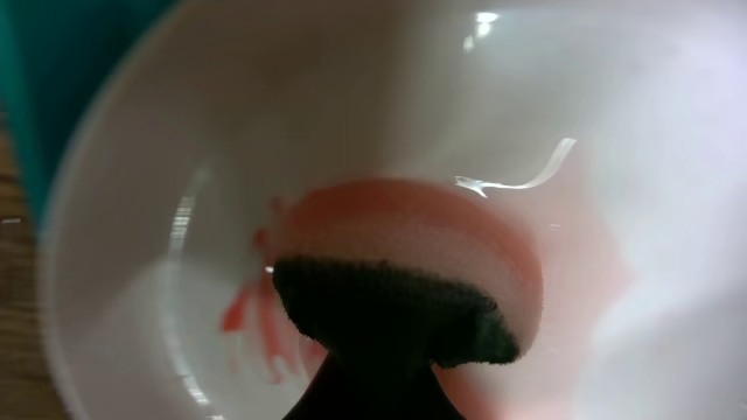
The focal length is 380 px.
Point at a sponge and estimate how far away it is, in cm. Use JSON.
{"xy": [439, 258], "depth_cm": 8.2}
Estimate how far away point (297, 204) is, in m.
0.081
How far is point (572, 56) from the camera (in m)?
0.065
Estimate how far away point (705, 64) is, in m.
0.065
